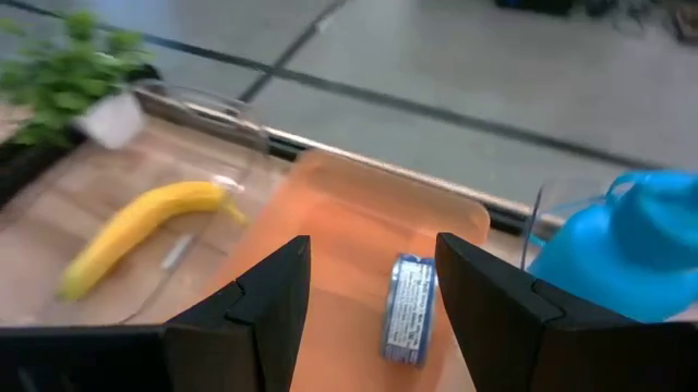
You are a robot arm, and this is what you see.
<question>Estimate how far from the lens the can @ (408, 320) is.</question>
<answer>about 24.2 centimeters</answer>
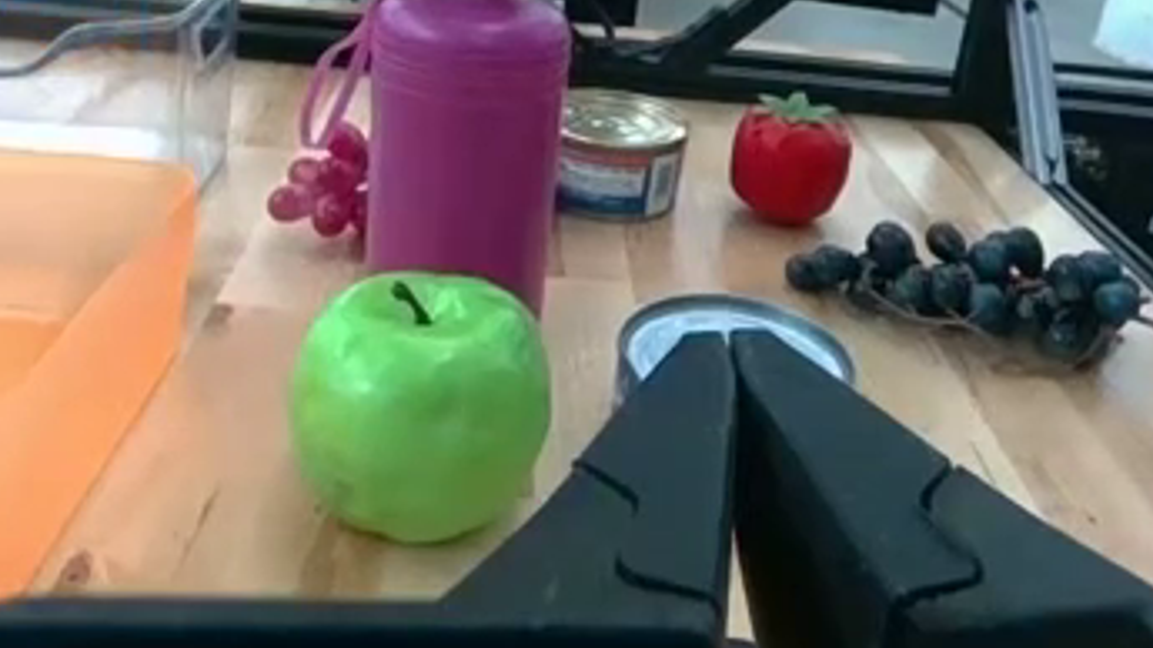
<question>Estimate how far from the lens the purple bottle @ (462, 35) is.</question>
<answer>about 38.3 centimeters</answer>
